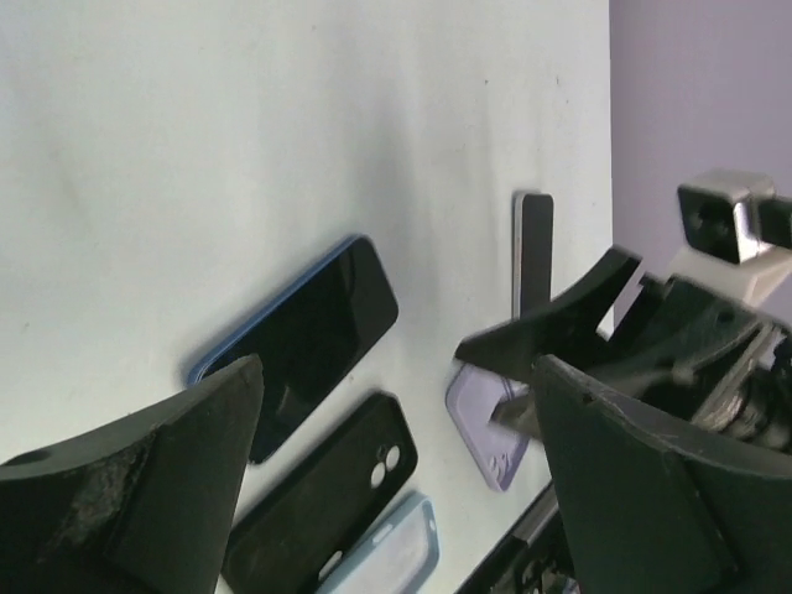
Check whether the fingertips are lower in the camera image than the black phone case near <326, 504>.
no
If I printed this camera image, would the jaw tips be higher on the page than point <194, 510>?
yes
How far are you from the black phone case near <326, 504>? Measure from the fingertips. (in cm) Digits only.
20.1
